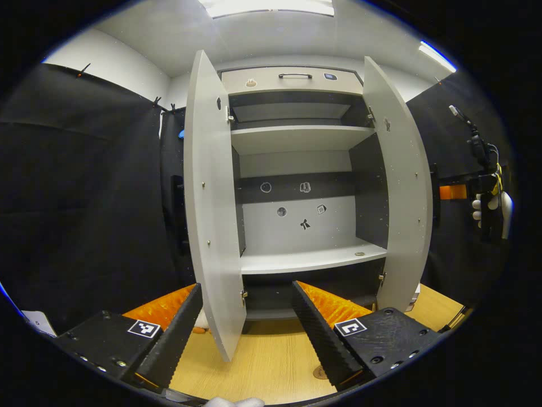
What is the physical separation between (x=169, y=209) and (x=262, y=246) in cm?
63.2

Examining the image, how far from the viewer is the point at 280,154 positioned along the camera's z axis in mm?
705

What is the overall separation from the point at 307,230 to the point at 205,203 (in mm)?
542

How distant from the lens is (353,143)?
617mm

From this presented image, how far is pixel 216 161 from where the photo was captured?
1.030 feet

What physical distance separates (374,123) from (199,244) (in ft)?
1.960

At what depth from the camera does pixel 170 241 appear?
955 millimetres

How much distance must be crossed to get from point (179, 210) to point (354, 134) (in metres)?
0.989

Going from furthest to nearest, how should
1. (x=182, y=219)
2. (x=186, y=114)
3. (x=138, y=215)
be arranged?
(x=182, y=219), (x=138, y=215), (x=186, y=114)

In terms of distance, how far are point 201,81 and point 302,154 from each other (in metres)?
0.538

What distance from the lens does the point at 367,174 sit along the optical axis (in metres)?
0.583

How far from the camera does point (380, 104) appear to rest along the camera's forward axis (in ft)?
1.251

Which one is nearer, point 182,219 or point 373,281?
point 373,281

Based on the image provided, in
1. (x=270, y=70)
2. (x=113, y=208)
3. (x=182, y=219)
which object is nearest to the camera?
(x=270, y=70)

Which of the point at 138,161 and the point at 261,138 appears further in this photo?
the point at 138,161

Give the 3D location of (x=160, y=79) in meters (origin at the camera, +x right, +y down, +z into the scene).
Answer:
(-1.070, -1.483, 1.160)

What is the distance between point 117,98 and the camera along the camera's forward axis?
49.3cm

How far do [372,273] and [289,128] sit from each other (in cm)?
60.3

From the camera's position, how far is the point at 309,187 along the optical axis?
710 millimetres

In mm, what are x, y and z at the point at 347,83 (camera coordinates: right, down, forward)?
(283, -460, 449)

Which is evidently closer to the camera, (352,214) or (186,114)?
(186,114)

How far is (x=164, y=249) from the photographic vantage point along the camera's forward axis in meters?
0.863

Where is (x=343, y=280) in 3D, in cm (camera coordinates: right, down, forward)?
(32.4, 36.7, 67.0)
